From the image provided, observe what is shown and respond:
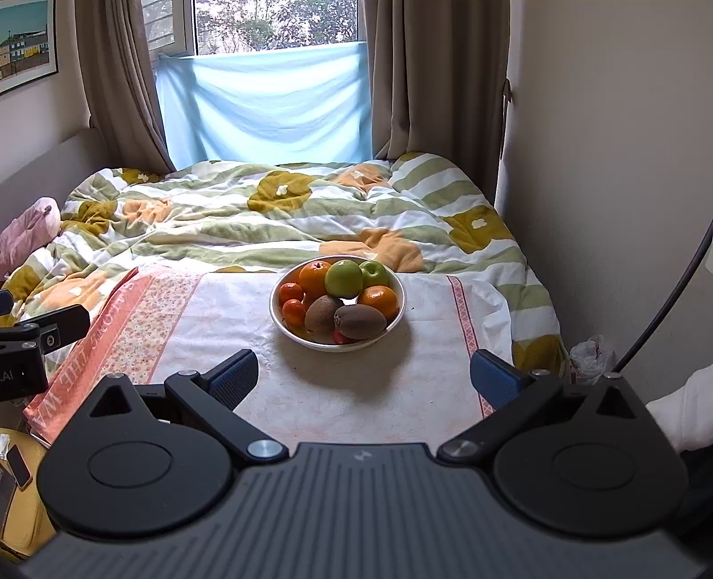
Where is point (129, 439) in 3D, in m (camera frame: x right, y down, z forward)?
(-0.047, 0.034, 0.050)

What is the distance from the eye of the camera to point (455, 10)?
100.9cm

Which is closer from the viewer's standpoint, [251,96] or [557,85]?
[557,85]

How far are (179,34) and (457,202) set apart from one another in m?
1.634

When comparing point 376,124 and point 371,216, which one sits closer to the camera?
point 371,216

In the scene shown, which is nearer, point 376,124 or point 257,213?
point 257,213

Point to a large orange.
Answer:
[315,276]

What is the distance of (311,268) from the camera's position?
0.500 m

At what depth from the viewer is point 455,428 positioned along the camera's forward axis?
348 millimetres

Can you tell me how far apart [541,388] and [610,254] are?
2.942 feet

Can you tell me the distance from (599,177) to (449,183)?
1.824ft

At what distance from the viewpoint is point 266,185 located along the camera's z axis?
1.194 meters

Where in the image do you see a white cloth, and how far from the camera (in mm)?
(223,321), 486 mm

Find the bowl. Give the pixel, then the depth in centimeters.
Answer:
(285, 330), 42.7 centimeters

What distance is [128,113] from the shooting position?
1252 millimetres

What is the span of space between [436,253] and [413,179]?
0.461 metres

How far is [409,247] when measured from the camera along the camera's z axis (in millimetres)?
907

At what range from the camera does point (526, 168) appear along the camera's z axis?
117.2 centimetres

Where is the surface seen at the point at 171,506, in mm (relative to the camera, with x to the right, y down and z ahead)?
(-30, 36, 36)

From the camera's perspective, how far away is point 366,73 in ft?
4.558
